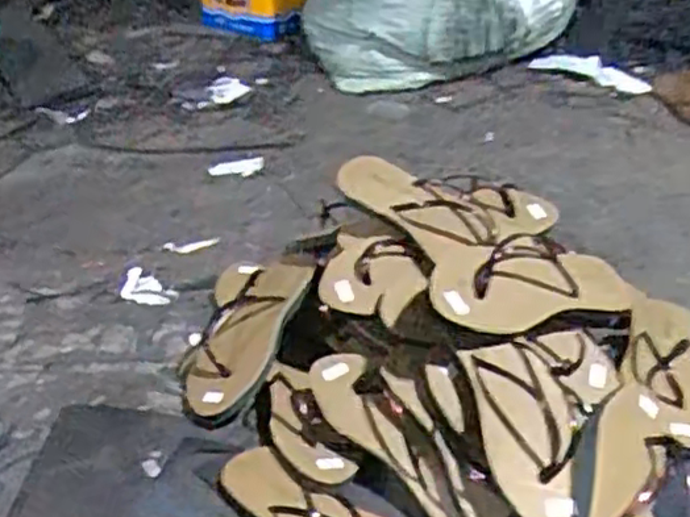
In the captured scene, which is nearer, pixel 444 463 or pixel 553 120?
pixel 444 463

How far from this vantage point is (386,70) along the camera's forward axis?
1577mm

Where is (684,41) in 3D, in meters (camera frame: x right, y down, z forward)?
(0.768, -0.492, 1.892)

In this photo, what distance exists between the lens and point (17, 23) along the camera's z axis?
1.800 m

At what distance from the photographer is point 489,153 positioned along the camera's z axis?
1423 millimetres

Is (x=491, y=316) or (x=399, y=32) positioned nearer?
(x=491, y=316)

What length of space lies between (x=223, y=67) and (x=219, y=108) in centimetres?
18.3

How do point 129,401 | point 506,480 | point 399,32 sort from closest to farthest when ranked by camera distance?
point 506,480 → point 129,401 → point 399,32

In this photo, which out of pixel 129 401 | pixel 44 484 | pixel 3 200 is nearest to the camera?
pixel 44 484

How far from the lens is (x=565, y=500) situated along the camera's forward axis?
2.219 ft

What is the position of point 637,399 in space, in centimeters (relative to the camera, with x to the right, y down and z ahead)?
(26.4, 12.8, 73.8)

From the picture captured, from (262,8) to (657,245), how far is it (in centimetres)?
97.2

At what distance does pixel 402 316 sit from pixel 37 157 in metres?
0.895

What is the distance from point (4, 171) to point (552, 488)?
1093 millimetres

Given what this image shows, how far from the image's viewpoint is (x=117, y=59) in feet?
5.590

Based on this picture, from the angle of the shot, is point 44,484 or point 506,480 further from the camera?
point 44,484

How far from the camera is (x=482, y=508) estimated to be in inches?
27.92

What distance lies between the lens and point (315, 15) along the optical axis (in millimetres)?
1630

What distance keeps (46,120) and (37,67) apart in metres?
0.261

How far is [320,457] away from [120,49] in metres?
1.278

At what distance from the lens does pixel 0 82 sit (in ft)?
5.602

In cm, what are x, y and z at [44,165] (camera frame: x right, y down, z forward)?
(-54.0, -16.8, 141.1)

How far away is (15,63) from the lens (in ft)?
5.669
